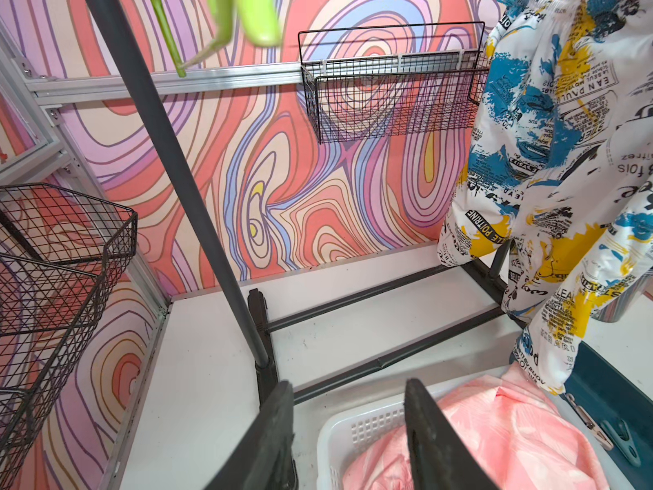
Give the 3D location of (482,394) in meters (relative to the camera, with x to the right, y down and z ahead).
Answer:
(0.200, 0.179, 0.337)

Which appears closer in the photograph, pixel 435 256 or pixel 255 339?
pixel 255 339

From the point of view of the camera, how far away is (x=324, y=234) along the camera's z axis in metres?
0.75

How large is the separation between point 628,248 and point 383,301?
1.494 feet

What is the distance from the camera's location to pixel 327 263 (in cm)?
79.2

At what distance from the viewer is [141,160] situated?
22.31 inches

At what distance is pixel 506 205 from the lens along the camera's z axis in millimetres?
422

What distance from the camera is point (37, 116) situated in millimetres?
470

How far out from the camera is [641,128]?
9.11 inches

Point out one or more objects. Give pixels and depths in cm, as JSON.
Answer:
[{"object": "table", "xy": [209, 361], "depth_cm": 58.5}]

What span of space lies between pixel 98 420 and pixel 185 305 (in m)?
0.25

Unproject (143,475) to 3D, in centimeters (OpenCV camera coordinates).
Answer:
(-28.2, 33.6, 45.4)

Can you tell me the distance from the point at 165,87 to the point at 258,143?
0.17m

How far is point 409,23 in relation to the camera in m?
0.52

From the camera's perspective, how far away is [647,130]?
227 mm

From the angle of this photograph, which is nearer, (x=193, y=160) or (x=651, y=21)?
(x=651, y=21)

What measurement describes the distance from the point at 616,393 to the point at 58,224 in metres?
0.98

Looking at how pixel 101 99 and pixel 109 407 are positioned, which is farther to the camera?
pixel 109 407
